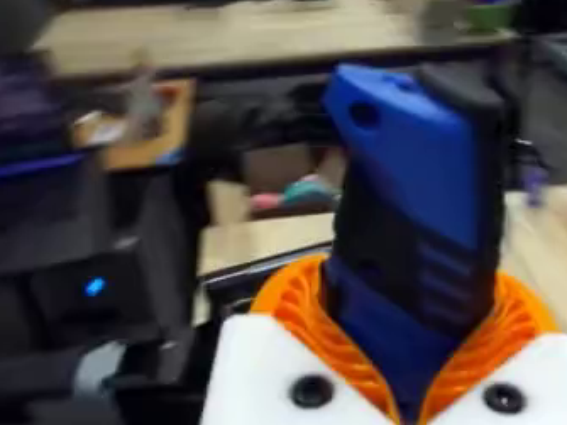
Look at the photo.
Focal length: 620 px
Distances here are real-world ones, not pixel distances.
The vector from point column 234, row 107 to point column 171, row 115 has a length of one hundred twenty-three centimetres.
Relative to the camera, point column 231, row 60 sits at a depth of two hundred fourteen centimetres.
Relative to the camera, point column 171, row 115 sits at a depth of one hundred seventy-five centimetres.
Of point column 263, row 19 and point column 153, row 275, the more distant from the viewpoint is point column 263, row 19.
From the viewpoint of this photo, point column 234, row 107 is two hundred ninety-six centimetres away.
